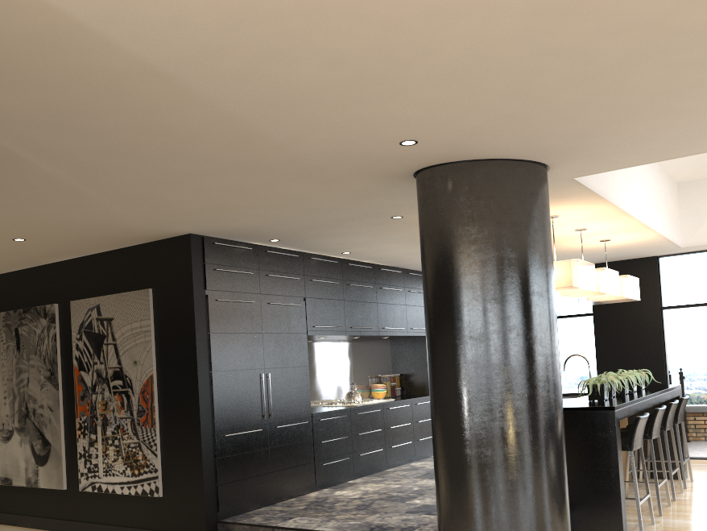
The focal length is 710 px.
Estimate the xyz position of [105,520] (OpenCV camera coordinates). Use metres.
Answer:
(-2.38, 2.43, 6.60)

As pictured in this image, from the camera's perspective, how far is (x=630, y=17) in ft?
9.03

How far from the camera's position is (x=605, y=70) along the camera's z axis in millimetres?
3235

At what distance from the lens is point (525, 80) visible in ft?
10.8

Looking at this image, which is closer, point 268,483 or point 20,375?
point 268,483

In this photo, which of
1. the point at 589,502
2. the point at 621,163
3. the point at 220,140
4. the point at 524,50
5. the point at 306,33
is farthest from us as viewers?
the point at 589,502

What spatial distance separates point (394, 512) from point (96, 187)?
3529mm

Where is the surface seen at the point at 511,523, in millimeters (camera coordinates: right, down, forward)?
(969, 1571, 4202)

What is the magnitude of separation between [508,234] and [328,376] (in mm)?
4764

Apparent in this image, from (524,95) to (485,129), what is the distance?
477 mm

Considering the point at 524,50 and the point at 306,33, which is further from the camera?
the point at 524,50

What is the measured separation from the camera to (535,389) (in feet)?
14.4

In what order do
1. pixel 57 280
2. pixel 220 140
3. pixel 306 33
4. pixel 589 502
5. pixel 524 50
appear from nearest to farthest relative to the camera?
pixel 306 33 < pixel 524 50 < pixel 220 140 < pixel 589 502 < pixel 57 280

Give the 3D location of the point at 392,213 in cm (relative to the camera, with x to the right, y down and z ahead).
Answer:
(32, -42, 595)

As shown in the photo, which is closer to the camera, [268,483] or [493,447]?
[493,447]

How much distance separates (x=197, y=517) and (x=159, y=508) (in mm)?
487

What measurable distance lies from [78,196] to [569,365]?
759 cm

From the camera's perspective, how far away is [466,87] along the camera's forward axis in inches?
131

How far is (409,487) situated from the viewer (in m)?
7.12

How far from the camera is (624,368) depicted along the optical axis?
9708 millimetres

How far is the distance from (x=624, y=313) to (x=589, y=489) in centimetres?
483

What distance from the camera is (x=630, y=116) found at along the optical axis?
12.7 ft

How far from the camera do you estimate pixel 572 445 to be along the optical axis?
5.58 m
